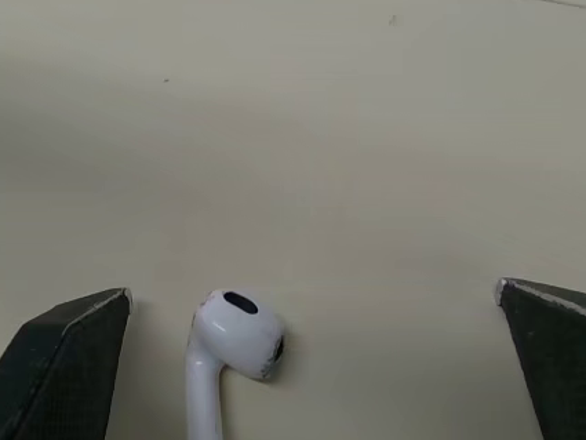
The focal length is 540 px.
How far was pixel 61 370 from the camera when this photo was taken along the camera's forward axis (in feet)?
0.22

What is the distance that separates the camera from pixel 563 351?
81 millimetres

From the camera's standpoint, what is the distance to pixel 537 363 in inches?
3.47

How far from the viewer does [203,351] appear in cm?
9.4

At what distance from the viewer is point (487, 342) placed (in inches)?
3.82

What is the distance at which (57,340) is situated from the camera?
0.07 metres

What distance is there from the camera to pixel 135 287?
103 millimetres

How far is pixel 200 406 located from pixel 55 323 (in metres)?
0.03

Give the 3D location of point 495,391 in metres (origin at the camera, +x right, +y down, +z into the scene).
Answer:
(0.035, 0.029, 0.092)

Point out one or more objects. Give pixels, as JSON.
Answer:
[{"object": "cream table", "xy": [410, 80]}]

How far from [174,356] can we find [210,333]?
0.036 ft

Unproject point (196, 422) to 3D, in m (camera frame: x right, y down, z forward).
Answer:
(-0.016, 0.034, 0.088)

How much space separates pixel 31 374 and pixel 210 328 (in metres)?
0.03

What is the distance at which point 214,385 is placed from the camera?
92mm
